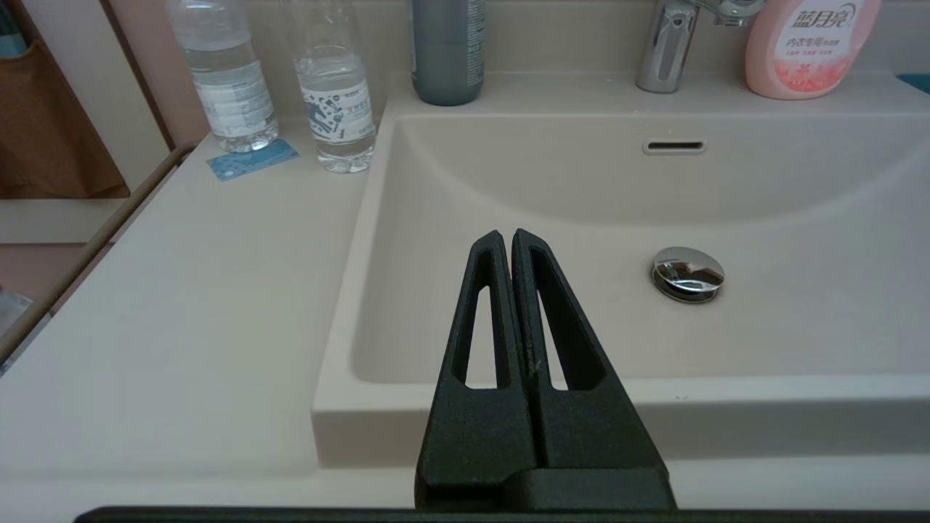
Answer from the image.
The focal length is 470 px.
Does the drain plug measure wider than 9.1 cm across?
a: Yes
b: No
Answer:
b: No
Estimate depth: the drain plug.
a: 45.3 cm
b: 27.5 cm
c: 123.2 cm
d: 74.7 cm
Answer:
a: 45.3 cm
